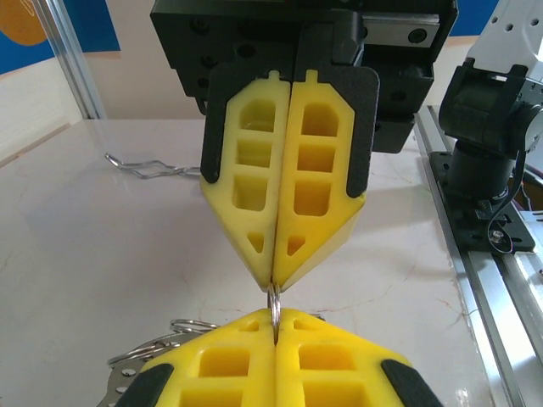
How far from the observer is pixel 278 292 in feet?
0.316

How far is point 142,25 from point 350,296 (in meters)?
0.683

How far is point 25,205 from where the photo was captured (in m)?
0.474

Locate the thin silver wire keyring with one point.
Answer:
(273, 301)

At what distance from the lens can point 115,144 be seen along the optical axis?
0.620m

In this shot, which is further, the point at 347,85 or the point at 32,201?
the point at 32,201

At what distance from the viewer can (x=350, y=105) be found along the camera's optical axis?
0.098 meters

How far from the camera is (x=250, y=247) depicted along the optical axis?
9.8cm

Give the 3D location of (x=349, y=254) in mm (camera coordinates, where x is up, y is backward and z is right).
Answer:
(-53, -343, 80)

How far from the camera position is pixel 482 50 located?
31.3 cm

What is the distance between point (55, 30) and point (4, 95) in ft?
0.615

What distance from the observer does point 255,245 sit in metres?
0.099

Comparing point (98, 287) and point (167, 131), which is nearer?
point (98, 287)

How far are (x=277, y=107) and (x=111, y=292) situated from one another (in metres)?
0.302

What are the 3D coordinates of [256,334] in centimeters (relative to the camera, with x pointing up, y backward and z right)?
(-3.0, -7.6, -0.4)

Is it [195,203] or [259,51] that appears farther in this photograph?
[195,203]

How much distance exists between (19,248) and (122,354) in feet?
0.748

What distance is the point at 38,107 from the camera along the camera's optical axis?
69.1cm
